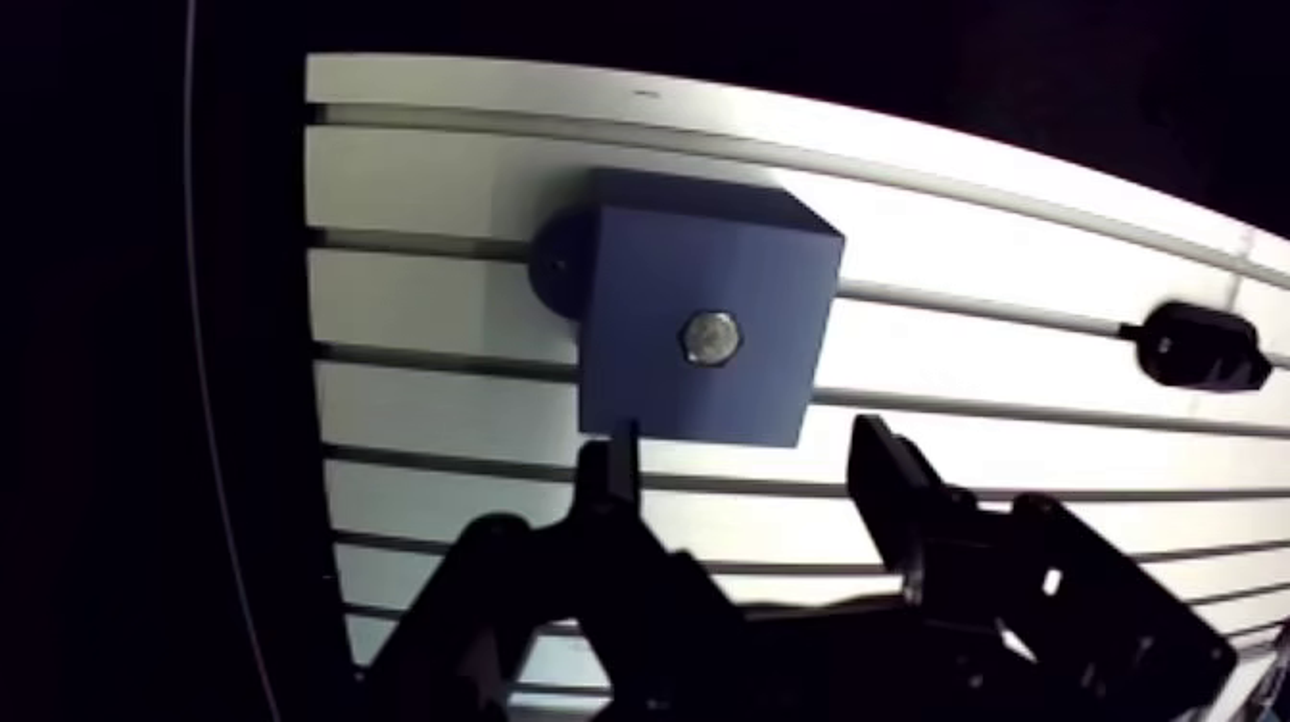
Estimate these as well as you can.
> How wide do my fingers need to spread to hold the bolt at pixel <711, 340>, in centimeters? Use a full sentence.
To fit around the bolt at pixel <711, 340>, the fingers should spread 1.8 centimetres.
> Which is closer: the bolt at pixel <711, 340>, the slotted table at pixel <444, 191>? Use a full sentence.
Of the bolt at pixel <711, 340> and the slotted table at pixel <444, 191>, the camera is closer to the bolt.
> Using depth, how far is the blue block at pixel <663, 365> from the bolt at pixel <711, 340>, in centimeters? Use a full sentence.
The distance from the blue block at pixel <663, 365> to the bolt at pixel <711, 340> is 1.7 centimetres.
